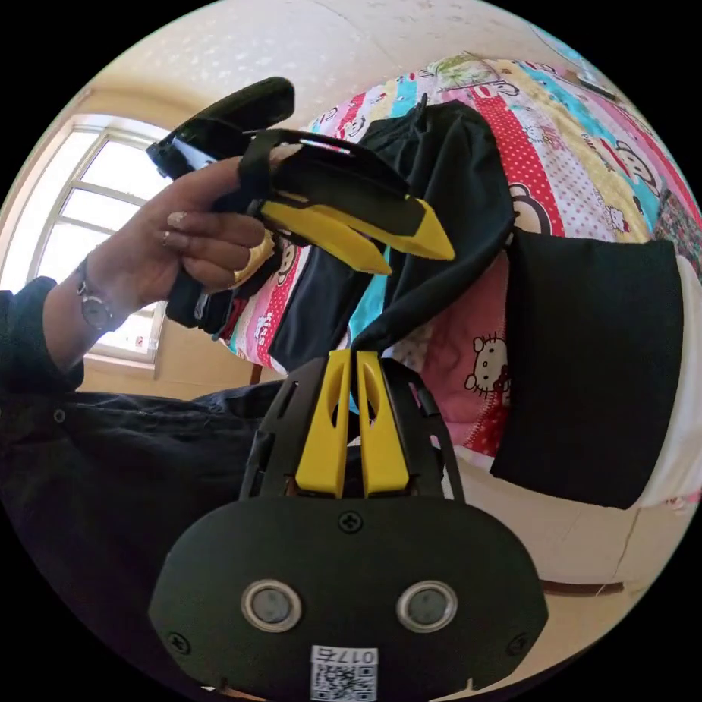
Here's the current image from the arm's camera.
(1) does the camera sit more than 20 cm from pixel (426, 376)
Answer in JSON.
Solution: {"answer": true}
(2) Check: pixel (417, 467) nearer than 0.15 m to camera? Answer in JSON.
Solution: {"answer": true}
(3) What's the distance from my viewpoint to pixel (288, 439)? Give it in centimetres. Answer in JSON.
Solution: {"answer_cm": 7.0}
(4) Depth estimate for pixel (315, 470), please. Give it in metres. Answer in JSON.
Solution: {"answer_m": 0.061}
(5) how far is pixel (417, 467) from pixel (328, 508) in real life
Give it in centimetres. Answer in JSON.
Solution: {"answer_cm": 3.2}
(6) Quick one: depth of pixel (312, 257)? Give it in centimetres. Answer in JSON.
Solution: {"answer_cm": 46.4}
